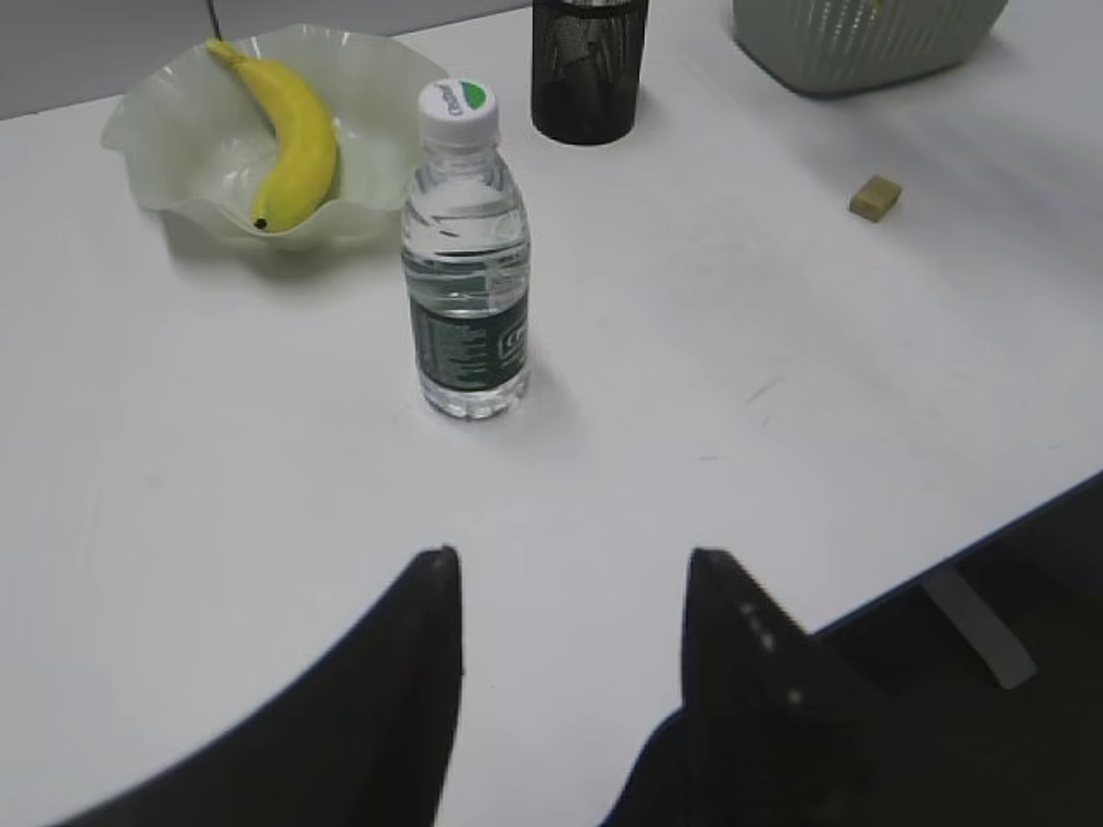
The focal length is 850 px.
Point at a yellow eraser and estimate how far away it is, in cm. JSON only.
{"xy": [879, 197], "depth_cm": 55.8}
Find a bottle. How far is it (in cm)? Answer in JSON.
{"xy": [466, 224], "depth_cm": 35.4}
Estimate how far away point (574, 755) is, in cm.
33.8
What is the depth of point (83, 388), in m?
0.448
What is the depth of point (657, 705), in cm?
35.1
